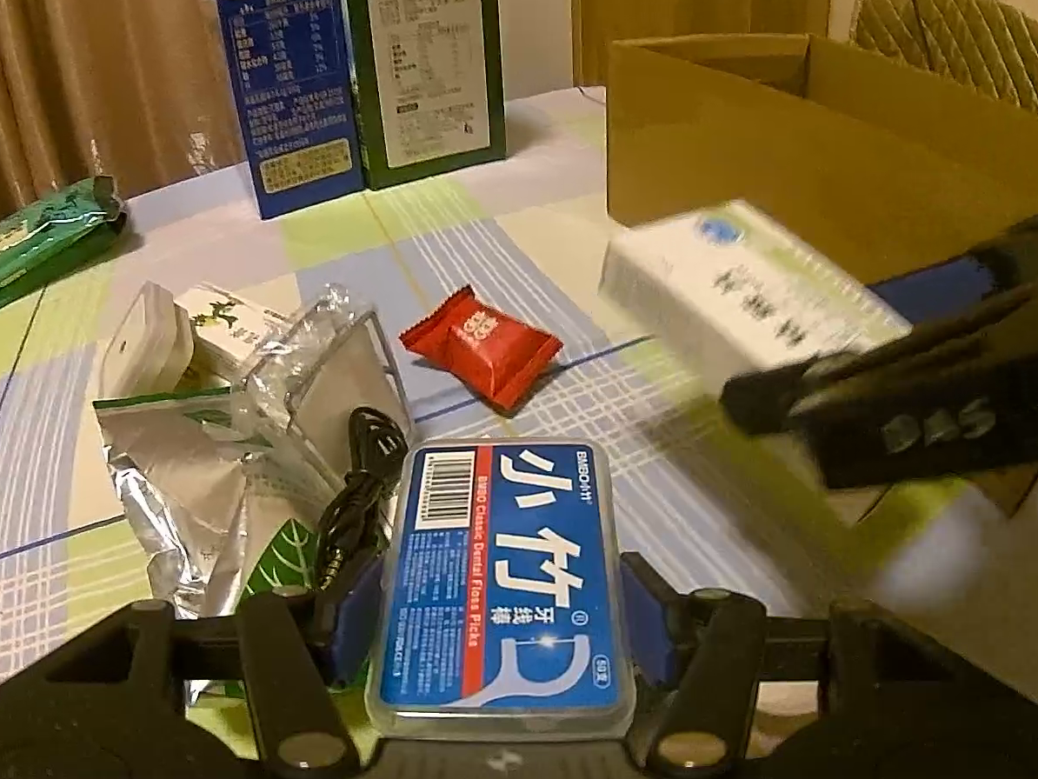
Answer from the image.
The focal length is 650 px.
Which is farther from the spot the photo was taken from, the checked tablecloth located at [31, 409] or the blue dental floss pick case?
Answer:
checked tablecloth
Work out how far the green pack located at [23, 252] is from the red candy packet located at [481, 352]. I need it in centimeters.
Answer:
39.8
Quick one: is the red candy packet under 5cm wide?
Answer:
yes
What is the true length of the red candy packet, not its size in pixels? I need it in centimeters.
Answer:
6.2
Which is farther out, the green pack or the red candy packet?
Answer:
green pack
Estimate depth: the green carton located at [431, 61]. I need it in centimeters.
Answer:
44.6
